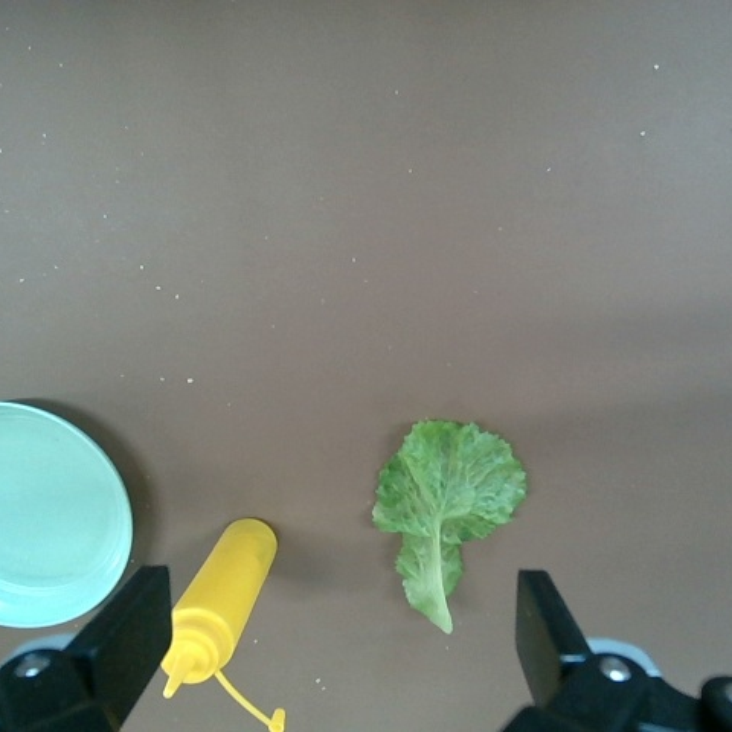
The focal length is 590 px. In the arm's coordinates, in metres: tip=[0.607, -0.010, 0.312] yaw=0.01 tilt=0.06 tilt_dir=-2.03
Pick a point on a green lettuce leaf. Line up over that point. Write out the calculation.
Green lettuce leaf: at (453, 484)
Going straight down, the gripper lands at: (382, 376)
Error right in the picture ~ 0.056 m
Error up in the picture ~ -0.085 m
Picture right, in the arm's axes = (cos(yaw), sin(yaw)) = (cos(0.01), sin(0.01)) = (1.000, 0.010)
Picture up, in the arm's axes = (-sin(yaw), cos(yaw)) = (-0.010, 1.000)
Move = error right * picture right + error up * picture up = 0.056 * (1.000, 0.010) + (-0.085) * (-0.010, 1.000) = (0.057, -0.084) m
Goal = tip + move = (0.607, -0.010) + (0.057, -0.084) = (0.664, -0.094) m
Length of the move = sqrt(0.057**2 + (-0.084)**2) = 0.102 m
Lined up to begin with (within 0.02 m)? 0.102 >= 0.02, so no
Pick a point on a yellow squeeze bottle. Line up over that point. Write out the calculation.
Yellow squeeze bottle: at (209, 616)
Going straight down, the gripper lands at: (382, 376)
Error right in the picture ~ -0.103 m
Error up in the picture ~ -0.125 m
Picture right, in the arm's axes = (cos(yaw), sin(yaw)) = (cos(0.01), sin(0.01)) = (1.000, 0.010)
Picture up, in the arm's axes = (-sin(yaw), cos(yaw)) = (-0.010, 1.000)
Move = error right * picture right + error up * picture up = -0.103 * (1.000, 0.010) + (-0.125) * (-0.010, 1.000) = (-0.102, -0.126) m
Goal = tip + move = (0.607, -0.010) + (-0.102, -0.126) = (0.505, -0.136) m
Length of the move = sqrt((-0.102)**2 + (-0.126)**2) = 0.162 m
Lined up to begin with (within 0.02 m)? 0.162 >= 0.02, so no
